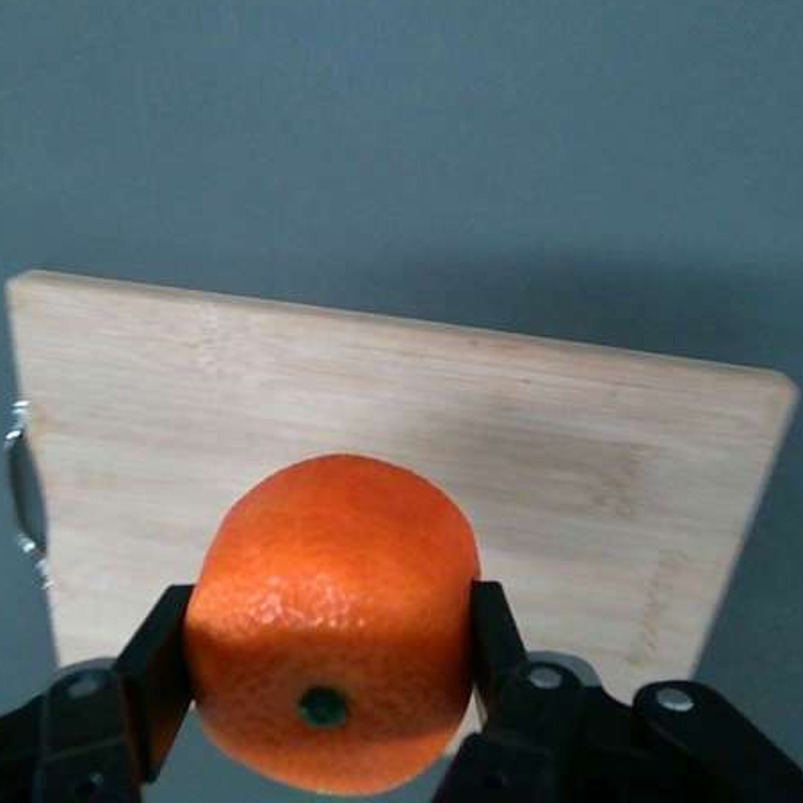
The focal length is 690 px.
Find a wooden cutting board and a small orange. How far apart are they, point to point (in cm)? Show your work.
Wooden cutting board: at (517, 428), depth: about 29.1 cm
Small orange: at (328, 616), depth: about 12.9 cm
Difference across the image: about 7.2 cm
Depth difference = 29.1 - 12.9 = 16.2 cm
Straight-line distance = sqrt(difference across the image^2 + depth difference^2) = sqrt(7.2^2 + 16.2^2) = 17.7 cm
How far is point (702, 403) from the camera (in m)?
0.276
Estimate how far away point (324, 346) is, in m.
0.289
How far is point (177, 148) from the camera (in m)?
0.278
